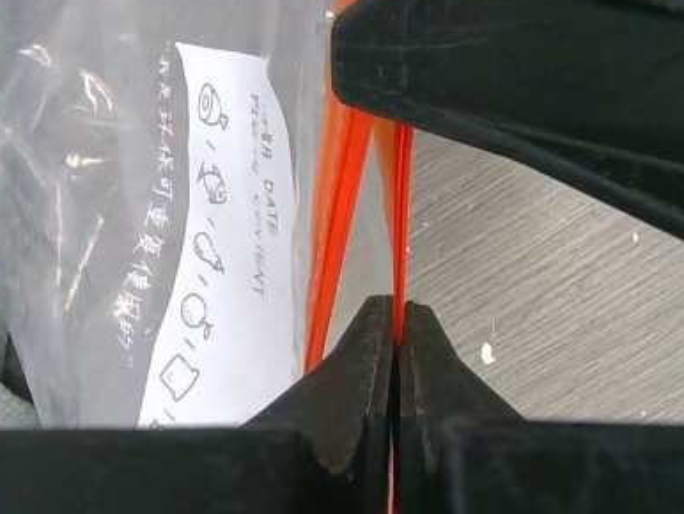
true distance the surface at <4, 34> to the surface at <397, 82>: 26 cm
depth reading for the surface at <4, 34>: 29 cm
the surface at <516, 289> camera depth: 29 cm
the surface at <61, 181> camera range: 31 cm
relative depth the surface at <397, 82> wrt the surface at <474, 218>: -20 cm
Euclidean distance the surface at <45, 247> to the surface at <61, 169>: 4 cm
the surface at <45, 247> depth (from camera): 31 cm
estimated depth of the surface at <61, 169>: 31 cm
